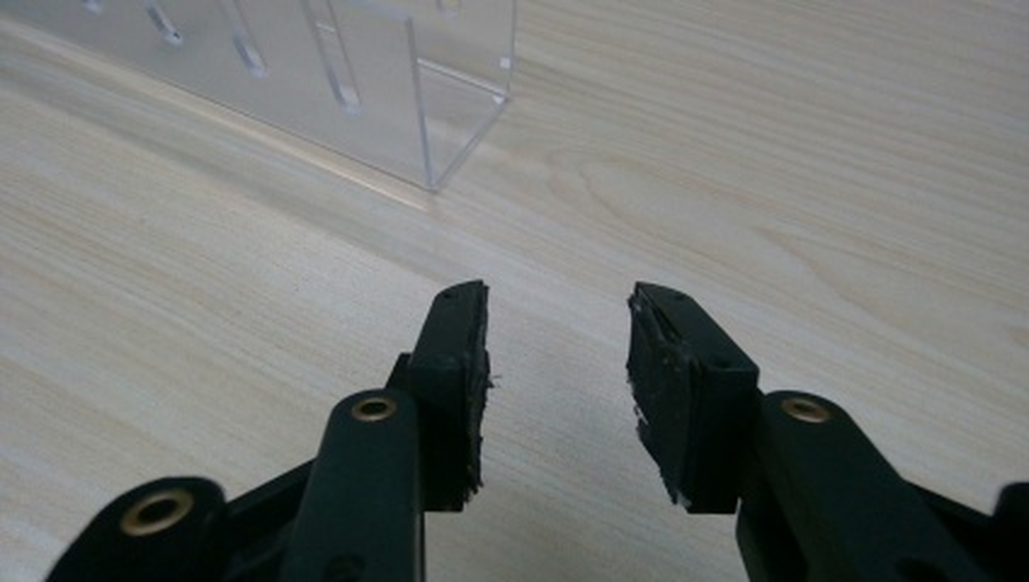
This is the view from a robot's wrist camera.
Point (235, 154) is 0 cm above the work surface.
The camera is 15 cm above the work surface.
